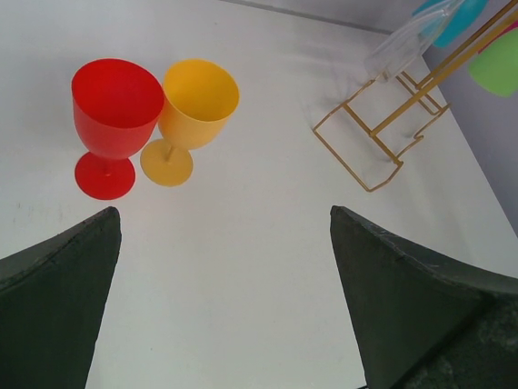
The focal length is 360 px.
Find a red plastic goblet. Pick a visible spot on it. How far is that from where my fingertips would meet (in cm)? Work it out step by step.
Where the fingertips would meet: at (224, 215), depth ~ 14.9 cm
Red plastic goblet: at (119, 98), depth ~ 37.2 cm
Ahead = object depth - fingertip depth = 37.2 - 14.9 = 22.3 cm
Right of the fingertips ~ -11.4 cm
Down from the fingertips ~ -9.5 cm
Straight-line distance = sqrt(ahead**2 + right**2 + down**2) = sqrt(22.3**2 + (-11.4)**2 + (-9.5)**2) = 26.8 cm
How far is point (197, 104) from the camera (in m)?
0.424
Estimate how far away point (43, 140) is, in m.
0.449
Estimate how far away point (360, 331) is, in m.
0.117
